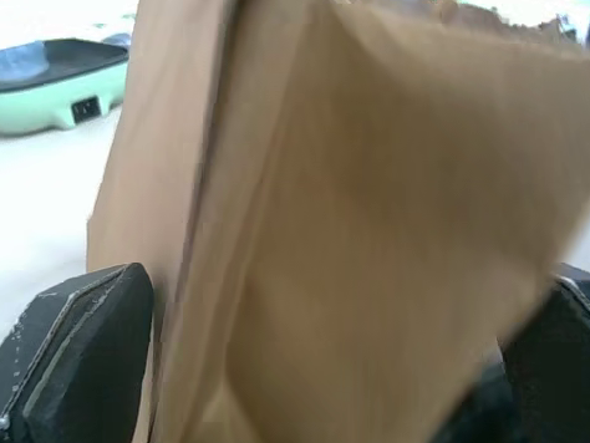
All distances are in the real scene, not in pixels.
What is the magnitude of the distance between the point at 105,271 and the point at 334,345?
0.042 m

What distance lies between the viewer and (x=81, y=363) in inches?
2.42

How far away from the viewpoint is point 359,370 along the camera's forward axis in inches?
3.21

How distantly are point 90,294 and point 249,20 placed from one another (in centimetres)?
4.6

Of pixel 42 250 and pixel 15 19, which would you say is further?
pixel 15 19

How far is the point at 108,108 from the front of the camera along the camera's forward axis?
477 millimetres

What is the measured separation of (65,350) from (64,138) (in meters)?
0.410

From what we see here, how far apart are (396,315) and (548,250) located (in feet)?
0.077

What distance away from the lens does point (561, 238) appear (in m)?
0.071

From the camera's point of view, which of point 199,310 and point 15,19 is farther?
point 15,19

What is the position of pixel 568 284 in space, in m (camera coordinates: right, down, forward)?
(0.039, 0.009, 0.073)

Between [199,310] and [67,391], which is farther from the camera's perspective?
[199,310]

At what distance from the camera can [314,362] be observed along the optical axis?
0.085 meters

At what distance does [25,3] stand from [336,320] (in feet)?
1.728

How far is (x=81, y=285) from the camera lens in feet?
0.248

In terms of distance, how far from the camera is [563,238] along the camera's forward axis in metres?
0.071

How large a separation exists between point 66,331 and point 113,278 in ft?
0.058

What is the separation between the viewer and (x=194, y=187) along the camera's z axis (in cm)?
8.0

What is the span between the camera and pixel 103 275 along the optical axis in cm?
8.1

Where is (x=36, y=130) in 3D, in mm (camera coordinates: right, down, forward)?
(-234, -83, 437)

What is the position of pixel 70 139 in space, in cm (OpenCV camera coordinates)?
(-19.6, -7.1, 42.2)

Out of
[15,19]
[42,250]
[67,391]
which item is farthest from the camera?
[15,19]

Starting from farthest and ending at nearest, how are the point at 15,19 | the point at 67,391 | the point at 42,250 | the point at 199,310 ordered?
the point at 15,19, the point at 42,250, the point at 199,310, the point at 67,391
